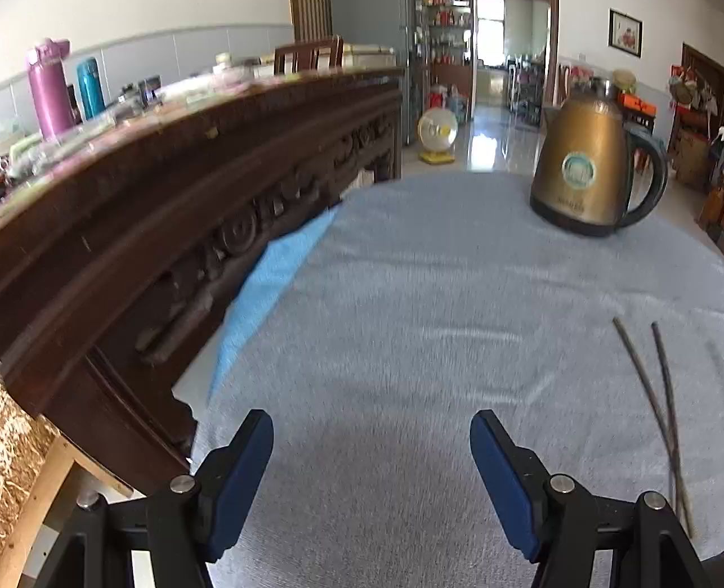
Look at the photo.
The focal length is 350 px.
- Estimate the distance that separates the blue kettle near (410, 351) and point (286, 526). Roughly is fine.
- Not in frame.
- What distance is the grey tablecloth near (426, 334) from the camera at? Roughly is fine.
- Approximately 31 centimeters.
